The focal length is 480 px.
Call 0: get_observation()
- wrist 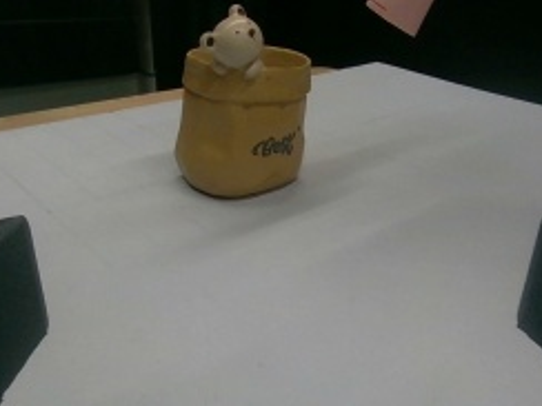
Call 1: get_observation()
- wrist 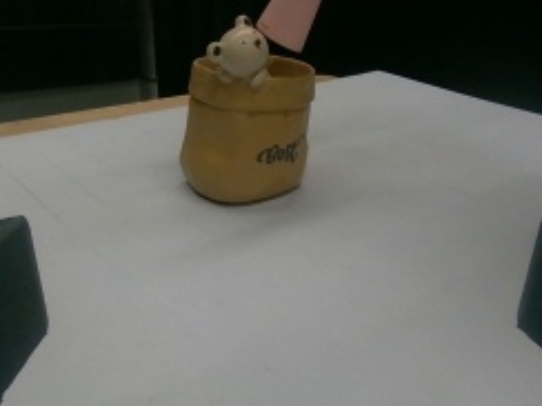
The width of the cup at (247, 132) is 2.9 inches.
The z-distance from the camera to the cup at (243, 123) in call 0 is 10.8 inches.
